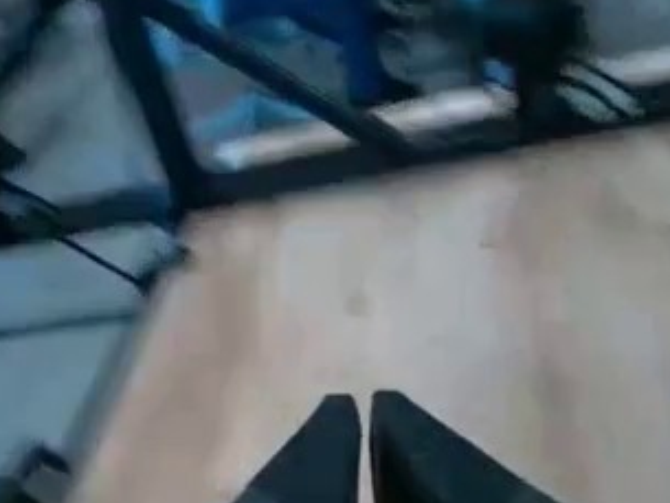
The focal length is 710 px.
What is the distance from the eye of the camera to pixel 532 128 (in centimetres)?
68.0

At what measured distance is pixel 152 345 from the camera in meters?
0.554

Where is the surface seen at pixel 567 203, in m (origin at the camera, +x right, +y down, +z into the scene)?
(0.188, -0.038, 0.592)

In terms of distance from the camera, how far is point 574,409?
0.399 meters

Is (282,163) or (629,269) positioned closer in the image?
(629,269)

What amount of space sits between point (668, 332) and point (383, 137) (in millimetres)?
351

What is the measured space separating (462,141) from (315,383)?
329 millimetres

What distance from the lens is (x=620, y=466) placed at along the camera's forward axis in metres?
0.358

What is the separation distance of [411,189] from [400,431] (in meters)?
0.600

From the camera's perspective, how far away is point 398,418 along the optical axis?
9.2 cm

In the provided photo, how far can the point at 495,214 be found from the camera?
0.606m

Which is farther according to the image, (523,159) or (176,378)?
(523,159)

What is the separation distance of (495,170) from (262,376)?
0.316 m

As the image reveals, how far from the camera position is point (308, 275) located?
0.588 metres

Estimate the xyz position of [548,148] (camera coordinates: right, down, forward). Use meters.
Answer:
(0.199, -0.095, 0.686)

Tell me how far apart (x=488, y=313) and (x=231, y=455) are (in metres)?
0.198

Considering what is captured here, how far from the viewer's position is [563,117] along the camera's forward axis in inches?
26.42

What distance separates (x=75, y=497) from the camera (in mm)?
424

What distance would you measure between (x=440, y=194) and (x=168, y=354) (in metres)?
0.285

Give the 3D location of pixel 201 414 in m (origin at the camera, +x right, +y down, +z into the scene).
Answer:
(-0.090, 0.109, 0.467)
